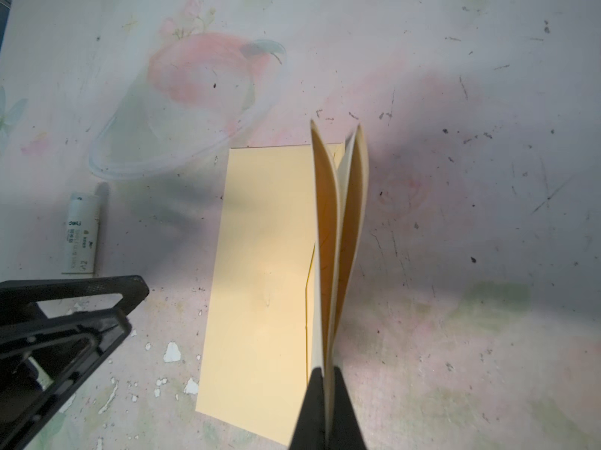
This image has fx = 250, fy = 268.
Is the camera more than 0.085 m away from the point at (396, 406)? yes
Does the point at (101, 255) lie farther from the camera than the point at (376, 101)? yes
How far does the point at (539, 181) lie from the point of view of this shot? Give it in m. 0.147 m
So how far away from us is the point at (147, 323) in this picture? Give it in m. 0.264 m
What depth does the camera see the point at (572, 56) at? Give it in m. 0.150 m
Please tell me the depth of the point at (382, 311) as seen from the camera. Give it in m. 0.173 m
